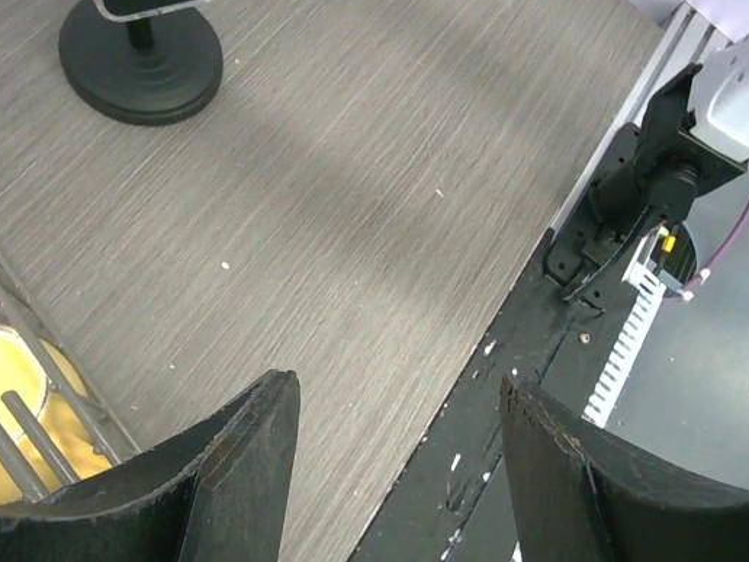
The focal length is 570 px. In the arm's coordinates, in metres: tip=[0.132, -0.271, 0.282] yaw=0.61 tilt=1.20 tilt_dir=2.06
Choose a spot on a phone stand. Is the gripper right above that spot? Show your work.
Phone stand: pixel (150, 71)
Where the gripper would land: (285, 447)
Error right in the image ≈ -0.116 m
Error up in the image ≈ 0.262 m
Image right, in the arm's axes = (cos(yaw), sin(yaw)) = (cos(0.61), sin(0.61)) = (0.820, 0.573)
Image up, in the arm's axes = (-sin(yaw), cos(yaw)) = (-0.573, 0.820)
Move = error right × image right + error up × image up = -0.116 × (0.820, 0.573) + 0.262 × (-0.573, 0.820) = (-0.245, 0.148) m
New position = tip + move = (0.132, -0.271) + (-0.245, 0.148) = (-0.113, -0.123) m
Distance to move = √((-0.245)² + 0.148²) = 0.286 m
Lined up (within 0.02 m)? 0.286 ≥ 0.02, so no
